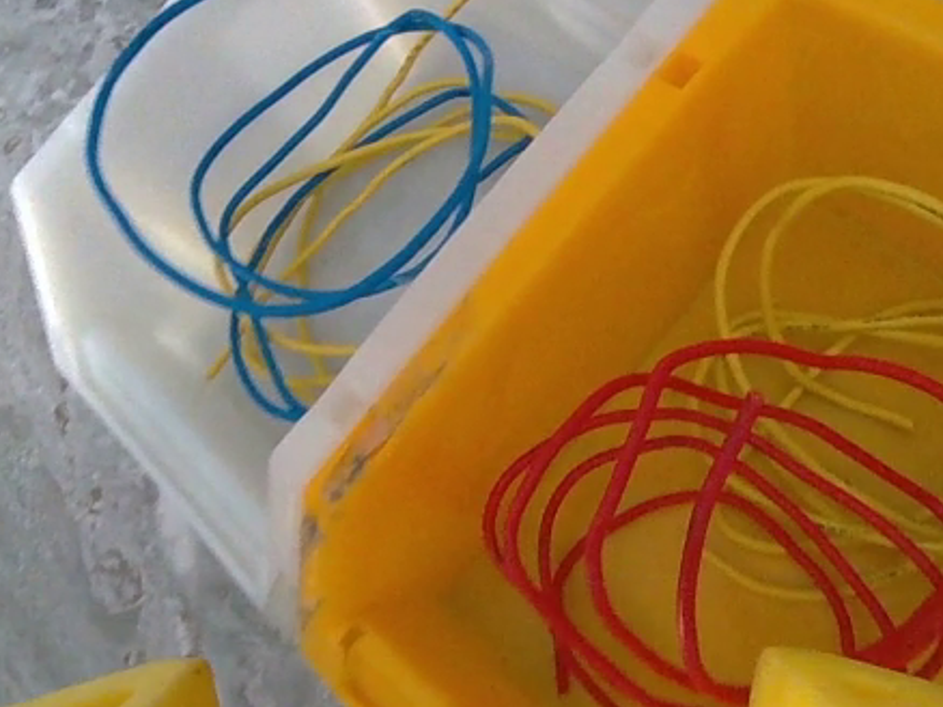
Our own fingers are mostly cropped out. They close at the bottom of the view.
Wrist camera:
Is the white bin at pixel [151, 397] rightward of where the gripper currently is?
No.

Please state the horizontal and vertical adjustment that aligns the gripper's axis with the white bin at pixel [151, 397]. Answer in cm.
left: 8.6; down: 2.7

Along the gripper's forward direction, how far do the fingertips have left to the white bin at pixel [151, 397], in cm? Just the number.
12.7

